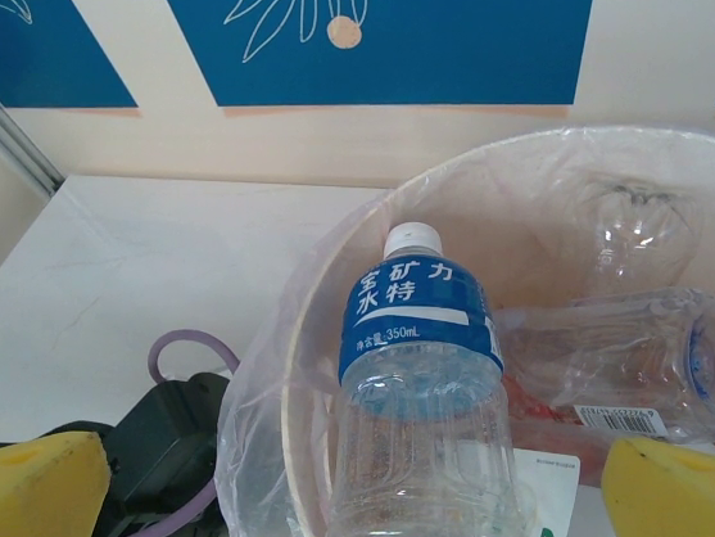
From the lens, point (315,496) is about 185 mm away.
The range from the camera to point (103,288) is 668 mm.
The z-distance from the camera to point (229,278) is 636 mm.
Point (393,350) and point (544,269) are 164 mm apart.
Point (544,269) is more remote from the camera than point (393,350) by 124 mm.
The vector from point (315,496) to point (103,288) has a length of 586 mm.
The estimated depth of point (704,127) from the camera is 501 mm.
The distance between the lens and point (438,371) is 184 mm.
